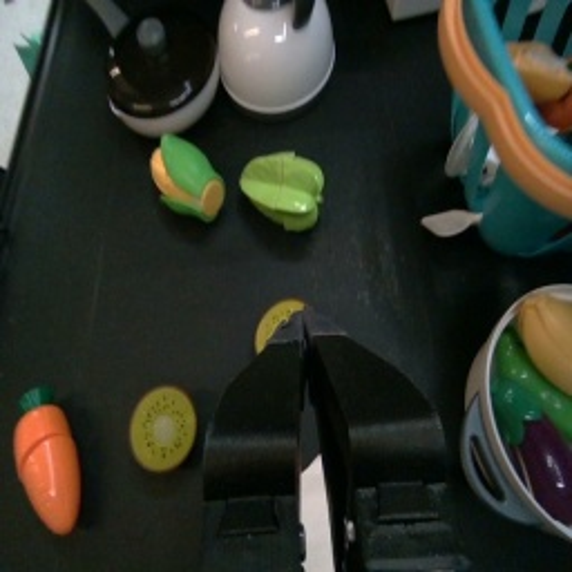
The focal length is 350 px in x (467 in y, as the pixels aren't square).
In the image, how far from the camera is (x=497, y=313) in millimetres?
302

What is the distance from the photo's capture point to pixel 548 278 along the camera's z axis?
31.0 cm

